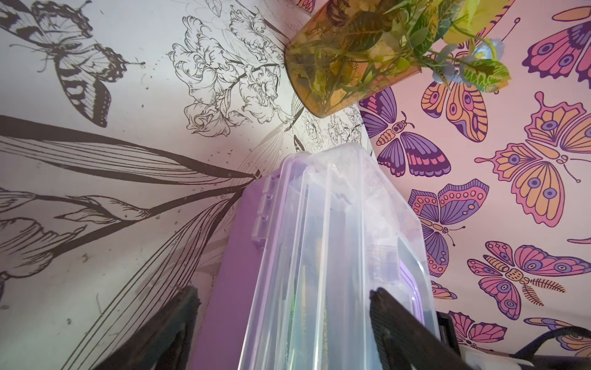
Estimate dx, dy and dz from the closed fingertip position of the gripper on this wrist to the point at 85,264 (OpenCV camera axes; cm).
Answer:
(-11.9, -0.4, 2.7)

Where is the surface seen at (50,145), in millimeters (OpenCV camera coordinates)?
(-141, -19, 123)

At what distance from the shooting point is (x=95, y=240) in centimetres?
12.8

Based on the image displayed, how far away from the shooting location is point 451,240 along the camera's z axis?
573 mm

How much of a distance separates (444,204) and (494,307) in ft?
0.96

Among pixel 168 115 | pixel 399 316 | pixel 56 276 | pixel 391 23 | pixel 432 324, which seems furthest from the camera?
pixel 391 23

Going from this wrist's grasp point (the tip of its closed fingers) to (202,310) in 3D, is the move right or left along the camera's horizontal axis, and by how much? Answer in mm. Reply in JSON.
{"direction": "left", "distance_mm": 66}

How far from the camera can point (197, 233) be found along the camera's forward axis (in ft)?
0.57

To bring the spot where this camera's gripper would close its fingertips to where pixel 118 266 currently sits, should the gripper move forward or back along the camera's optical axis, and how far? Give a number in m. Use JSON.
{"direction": "forward", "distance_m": 0.038}

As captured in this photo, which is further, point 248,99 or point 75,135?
point 248,99

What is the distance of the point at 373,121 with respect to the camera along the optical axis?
0.61 metres

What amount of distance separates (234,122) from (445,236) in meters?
0.65

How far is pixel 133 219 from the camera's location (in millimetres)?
144

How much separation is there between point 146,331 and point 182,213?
111 millimetres

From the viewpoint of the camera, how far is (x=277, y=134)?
0.29 meters

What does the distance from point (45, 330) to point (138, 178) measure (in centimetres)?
8.9

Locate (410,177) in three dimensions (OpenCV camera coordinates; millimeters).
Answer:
(355, -8, 590)

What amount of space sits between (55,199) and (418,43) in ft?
1.19

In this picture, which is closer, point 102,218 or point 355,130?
point 102,218

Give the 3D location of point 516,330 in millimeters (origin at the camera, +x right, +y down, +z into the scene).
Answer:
(607, 367, 544)

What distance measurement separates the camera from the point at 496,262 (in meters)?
0.53

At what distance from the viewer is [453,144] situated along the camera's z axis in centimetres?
51.5

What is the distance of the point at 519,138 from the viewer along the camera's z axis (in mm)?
450

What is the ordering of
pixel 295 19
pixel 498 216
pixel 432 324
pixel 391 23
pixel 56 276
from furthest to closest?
pixel 498 216, pixel 295 19, pixel 391 23, pixel 432 324, pixel 56 276

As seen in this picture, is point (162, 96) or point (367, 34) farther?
point (367, 34)

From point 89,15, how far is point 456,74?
40.1cm

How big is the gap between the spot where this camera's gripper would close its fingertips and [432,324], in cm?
21.3
